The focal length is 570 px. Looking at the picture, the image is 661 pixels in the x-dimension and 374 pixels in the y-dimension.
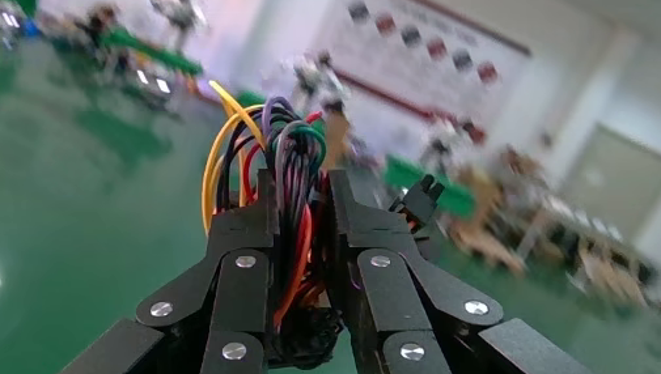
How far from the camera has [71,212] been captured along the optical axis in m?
2.963

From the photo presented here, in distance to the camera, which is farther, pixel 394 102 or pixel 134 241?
pixel 394 102

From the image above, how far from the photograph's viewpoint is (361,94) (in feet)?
25.260

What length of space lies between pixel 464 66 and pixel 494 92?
21.07 inches

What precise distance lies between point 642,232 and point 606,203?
65.5cm

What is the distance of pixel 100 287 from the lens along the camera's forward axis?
249.6 cm

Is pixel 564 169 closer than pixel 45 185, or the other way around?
pixel 45 185

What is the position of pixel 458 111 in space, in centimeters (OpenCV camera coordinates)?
(167.7, -100.6, 784.2)

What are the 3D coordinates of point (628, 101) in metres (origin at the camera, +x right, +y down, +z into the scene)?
(3.860, -1.124, 7.893)

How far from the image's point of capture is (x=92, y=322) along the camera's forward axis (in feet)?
7.456

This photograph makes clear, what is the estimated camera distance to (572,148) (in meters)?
7.932

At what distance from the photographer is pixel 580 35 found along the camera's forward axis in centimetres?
774.6

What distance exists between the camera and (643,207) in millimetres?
8086

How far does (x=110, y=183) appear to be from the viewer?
136.79 inches

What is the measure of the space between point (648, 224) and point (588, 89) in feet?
6.627

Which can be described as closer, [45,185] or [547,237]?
[45,185]

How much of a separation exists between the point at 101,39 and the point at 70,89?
1408mm

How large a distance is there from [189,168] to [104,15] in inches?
110.57

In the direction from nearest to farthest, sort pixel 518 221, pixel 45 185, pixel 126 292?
1. pixel 126 292
2. pixel 45 185
3. pixel 518 221

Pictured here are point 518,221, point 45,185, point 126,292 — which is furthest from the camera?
point 518,221

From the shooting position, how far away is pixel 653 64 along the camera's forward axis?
25.720ft

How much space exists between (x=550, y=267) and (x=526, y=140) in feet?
6.134

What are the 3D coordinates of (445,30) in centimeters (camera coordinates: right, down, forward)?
(147.8, -205.1, 766.0)
